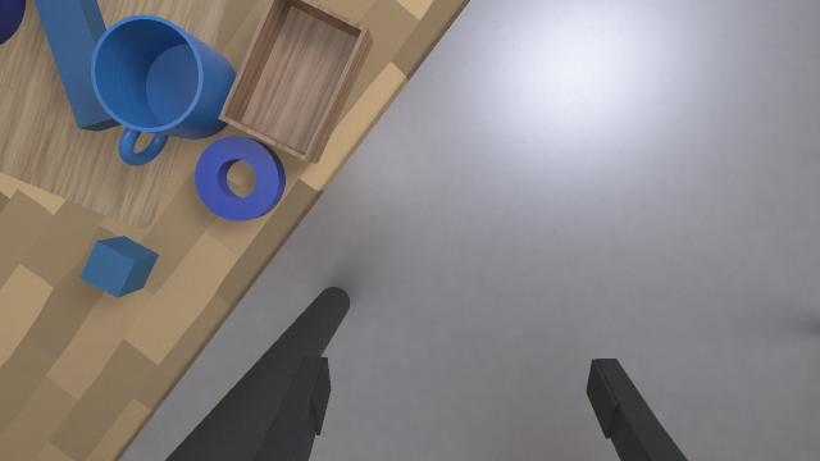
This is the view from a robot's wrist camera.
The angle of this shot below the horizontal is 84 deg.
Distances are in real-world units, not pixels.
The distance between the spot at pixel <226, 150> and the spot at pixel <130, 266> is 12 cm.
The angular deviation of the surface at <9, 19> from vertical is 2 deg.
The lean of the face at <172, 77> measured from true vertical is 90 deg.
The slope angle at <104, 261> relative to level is 0 deg.
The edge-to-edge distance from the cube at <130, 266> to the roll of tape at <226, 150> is 7 cm.
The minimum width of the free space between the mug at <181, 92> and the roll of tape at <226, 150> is 1 cm.
